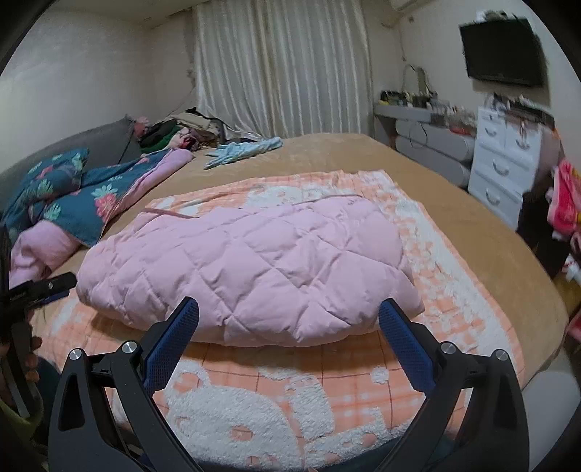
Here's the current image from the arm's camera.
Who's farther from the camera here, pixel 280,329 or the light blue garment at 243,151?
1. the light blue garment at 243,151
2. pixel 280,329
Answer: 1
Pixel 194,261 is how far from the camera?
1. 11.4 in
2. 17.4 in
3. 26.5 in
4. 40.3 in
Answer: 1
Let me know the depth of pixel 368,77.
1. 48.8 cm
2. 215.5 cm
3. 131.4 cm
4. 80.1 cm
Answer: 2
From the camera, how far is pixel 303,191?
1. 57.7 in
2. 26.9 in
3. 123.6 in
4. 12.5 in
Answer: 2
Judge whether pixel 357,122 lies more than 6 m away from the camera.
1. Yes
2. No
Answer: 2
